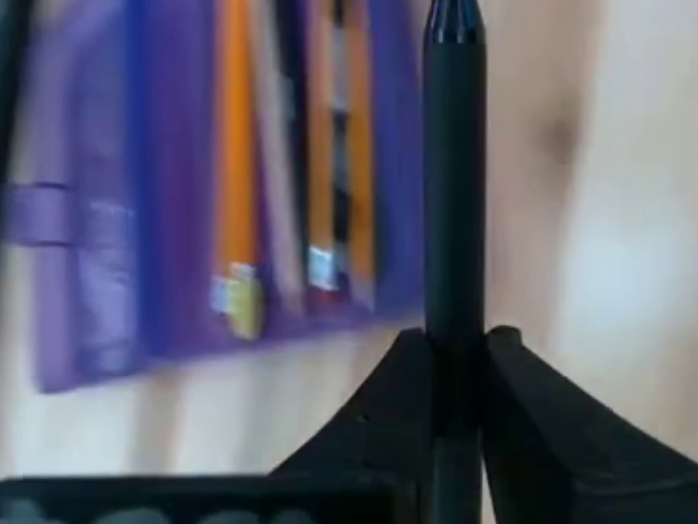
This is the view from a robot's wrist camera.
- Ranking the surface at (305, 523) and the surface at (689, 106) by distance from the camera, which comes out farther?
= surface at (689, 106)
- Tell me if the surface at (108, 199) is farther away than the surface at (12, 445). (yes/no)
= No.
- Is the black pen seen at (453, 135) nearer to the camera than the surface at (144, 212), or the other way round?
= black pen seen at (453, 135)
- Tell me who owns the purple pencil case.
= Can't tell from the photo.
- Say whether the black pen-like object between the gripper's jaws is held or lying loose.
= It is held between the gripper's jaws.
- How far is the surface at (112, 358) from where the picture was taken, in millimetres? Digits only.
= 329
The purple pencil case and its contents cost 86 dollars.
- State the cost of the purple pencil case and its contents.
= The purple pencil case and its contents cost 86 dollars.
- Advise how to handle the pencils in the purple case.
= Grip them gently around the middle of the shaft so they don't snap or roll away.
